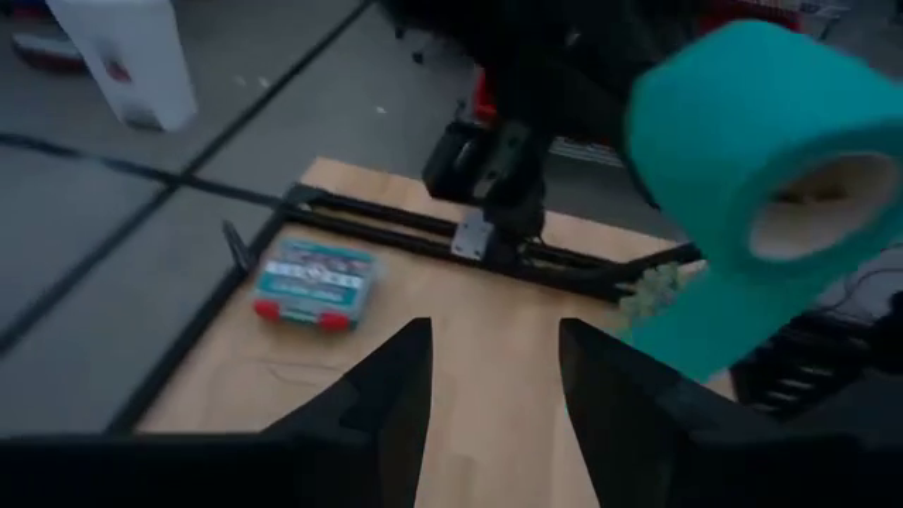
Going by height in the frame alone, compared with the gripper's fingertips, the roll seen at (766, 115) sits higher.
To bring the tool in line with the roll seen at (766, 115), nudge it right.
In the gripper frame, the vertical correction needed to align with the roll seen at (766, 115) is 51 millimetres up.
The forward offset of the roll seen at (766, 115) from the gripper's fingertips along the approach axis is 8 millimetres.
